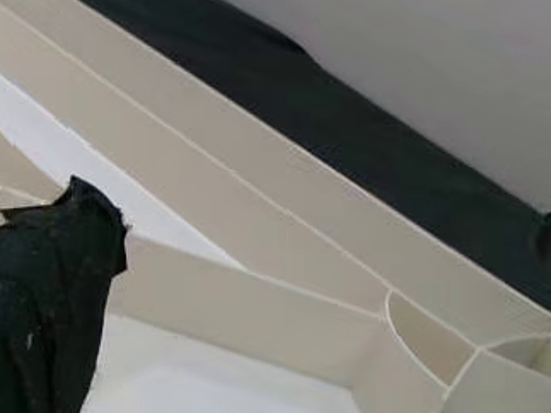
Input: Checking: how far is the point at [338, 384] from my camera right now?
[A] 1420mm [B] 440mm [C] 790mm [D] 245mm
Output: [D]
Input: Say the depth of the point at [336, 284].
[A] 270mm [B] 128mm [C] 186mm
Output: [A]
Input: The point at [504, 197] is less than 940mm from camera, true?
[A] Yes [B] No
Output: [A]
